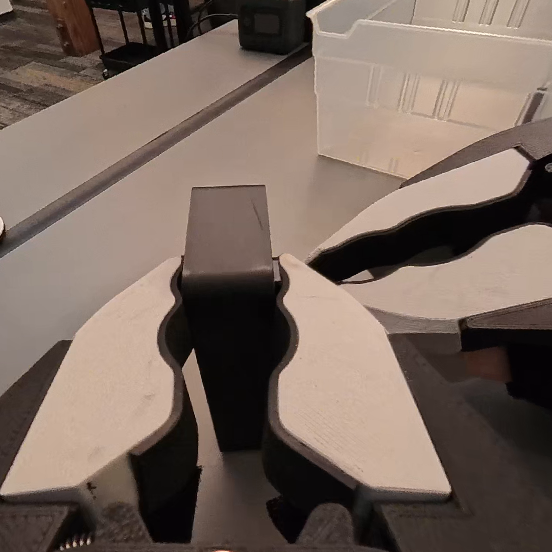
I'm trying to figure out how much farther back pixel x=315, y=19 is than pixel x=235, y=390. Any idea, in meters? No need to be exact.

0.14

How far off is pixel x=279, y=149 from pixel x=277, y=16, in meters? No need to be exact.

0.23

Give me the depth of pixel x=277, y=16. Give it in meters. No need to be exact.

0.49

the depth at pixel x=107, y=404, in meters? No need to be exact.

0.07

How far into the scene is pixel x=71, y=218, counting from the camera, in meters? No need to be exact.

0.29

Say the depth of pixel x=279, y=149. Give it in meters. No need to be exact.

0.36

